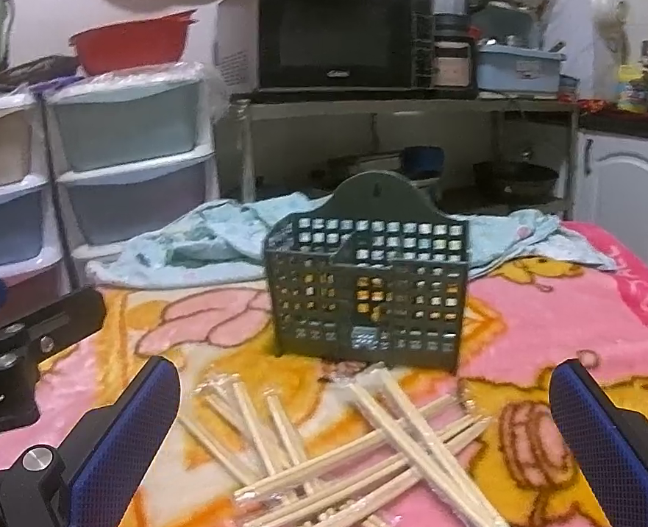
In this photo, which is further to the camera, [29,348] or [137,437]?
[29,348]

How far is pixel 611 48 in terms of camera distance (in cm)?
151.0

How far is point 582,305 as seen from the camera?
0.468 m

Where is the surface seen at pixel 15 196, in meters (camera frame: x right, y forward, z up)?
(-0.626, 0.751, 0.122)

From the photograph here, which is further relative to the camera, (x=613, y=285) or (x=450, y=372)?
(x=613, y=285)

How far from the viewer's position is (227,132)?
102.6 cm

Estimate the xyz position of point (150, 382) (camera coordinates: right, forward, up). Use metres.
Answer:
(-0.043, 0.103, -0.029)

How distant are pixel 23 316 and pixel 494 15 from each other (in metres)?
1.596

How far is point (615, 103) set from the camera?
5.152ft

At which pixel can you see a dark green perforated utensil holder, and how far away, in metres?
[369,285], 0.401 metres

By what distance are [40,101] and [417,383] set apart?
32.96 inches

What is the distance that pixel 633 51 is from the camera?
4.923 ft

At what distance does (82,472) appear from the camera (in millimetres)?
72

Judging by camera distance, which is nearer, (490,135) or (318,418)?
(318,418)

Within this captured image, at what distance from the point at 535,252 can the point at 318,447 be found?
1.529 ft

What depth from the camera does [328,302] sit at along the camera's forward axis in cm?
39.5

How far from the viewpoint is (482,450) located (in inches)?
11.47

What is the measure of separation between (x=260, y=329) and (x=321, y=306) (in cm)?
10.6
